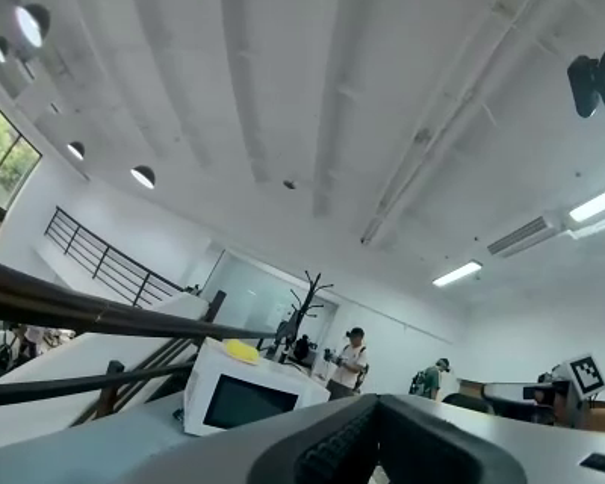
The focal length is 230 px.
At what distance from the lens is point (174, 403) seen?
26.58 inches

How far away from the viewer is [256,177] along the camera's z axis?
4.976m

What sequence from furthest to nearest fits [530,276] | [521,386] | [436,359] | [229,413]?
[436,359], [530,276], [229,413], [521,386]

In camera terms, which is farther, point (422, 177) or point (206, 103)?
point (206, 103)

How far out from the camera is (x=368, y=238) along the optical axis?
4.396 metres

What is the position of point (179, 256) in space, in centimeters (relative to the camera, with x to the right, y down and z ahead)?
(-264.1, 23.8, 493.2)

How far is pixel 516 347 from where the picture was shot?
2.287 m

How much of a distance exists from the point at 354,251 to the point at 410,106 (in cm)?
308.1

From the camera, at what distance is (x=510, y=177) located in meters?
1.817

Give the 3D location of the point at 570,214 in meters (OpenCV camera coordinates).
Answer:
(2.176, -0.375, 1.098)

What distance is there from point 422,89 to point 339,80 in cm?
91.7

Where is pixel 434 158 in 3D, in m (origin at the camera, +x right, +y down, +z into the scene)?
(1.361, -0.974, 2.179)

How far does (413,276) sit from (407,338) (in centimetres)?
134.3

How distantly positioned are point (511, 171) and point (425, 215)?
1486mm

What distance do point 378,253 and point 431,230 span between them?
1.471 meters

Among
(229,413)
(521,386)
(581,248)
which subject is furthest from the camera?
(581,248)

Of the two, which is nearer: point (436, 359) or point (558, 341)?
point (558, 341)

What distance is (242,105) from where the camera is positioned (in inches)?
135.33

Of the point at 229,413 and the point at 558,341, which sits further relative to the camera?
the point at 558,341

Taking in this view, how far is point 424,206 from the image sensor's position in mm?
3054

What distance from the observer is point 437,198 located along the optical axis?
2779 millimetres

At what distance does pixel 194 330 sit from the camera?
972 millimetres

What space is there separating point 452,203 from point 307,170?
7.968 feet
